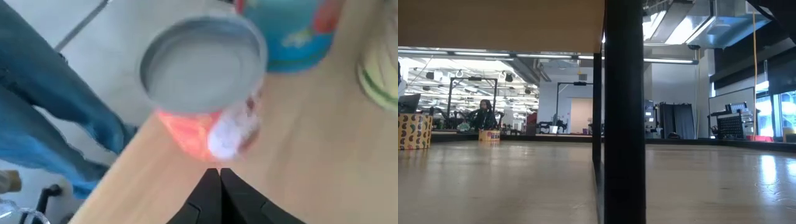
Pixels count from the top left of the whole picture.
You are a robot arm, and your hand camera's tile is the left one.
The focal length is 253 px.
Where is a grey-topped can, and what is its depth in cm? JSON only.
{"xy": [205, 78], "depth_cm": 11.8}
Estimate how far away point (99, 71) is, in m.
1.489
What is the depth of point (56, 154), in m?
0.798
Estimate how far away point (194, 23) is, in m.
0.134
